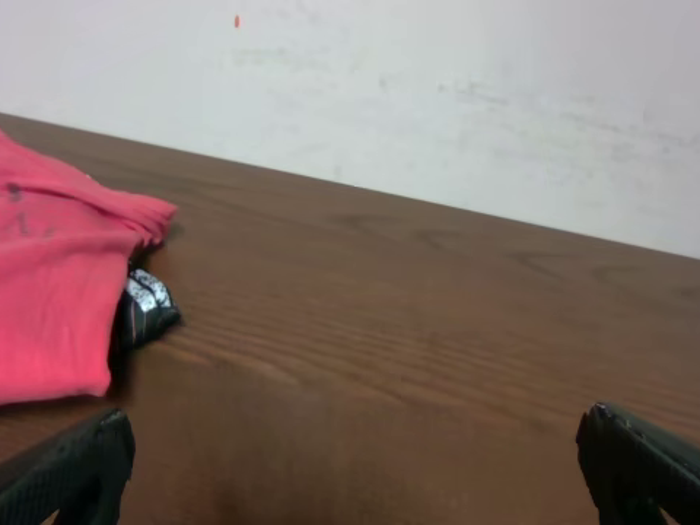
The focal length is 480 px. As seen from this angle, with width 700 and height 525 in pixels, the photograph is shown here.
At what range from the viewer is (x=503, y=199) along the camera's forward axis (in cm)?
60.3

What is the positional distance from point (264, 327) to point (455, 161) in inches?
13.58

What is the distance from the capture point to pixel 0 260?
0.899ft

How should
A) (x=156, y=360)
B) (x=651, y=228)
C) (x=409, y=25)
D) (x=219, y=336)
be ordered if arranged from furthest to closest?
(x=651, y=228) → (x=409, y=25) → (x=219, y=336) → (x=156, y=360)

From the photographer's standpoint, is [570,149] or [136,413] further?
[570,149]

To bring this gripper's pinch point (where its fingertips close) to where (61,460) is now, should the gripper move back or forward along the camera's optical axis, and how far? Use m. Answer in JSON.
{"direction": "back", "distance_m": 0.020}

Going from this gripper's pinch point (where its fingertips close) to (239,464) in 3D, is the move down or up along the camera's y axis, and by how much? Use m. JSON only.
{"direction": "down", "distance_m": 0.079}

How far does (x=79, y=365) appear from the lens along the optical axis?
0.809ft

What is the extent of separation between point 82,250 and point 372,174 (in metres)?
0.370

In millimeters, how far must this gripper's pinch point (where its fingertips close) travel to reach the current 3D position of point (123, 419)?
47

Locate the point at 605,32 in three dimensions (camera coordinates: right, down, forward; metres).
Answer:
(0.275, -0.247, 0.500)

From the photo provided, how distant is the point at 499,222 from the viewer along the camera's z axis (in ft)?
1.975

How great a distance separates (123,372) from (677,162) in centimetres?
62.4

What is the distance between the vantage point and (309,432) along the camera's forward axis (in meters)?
0.289

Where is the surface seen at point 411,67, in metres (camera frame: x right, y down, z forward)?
(0.071, -0.222, 0.539)

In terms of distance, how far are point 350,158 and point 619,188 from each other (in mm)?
337

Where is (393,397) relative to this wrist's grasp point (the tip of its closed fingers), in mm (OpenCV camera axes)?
(29, 59, 229)

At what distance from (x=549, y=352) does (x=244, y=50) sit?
0.460 meters

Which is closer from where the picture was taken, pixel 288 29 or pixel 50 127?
pixel 288 29

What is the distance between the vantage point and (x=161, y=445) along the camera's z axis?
26.5cm

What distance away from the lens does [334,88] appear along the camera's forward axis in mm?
560

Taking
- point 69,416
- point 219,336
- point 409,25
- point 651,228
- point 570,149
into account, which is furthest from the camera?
point 651,228

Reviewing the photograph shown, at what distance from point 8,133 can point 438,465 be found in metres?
0.615

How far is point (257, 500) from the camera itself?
248 mm

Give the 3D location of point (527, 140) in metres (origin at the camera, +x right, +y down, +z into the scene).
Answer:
(0.213, -0.146, 0.565)

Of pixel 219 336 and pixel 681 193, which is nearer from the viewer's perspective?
pixel 219 336

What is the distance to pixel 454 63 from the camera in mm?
532
